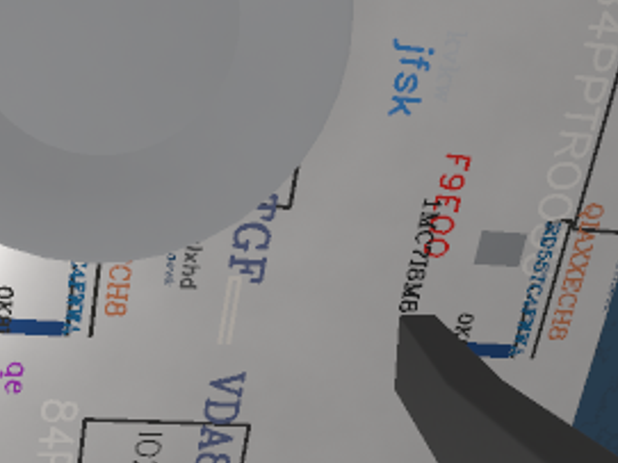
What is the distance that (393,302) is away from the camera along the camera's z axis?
478 millimetres

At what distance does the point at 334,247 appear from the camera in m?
0.454

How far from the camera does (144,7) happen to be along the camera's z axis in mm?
369

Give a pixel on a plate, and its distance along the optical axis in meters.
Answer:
[99,7], 0.362 meters

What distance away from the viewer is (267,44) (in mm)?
389
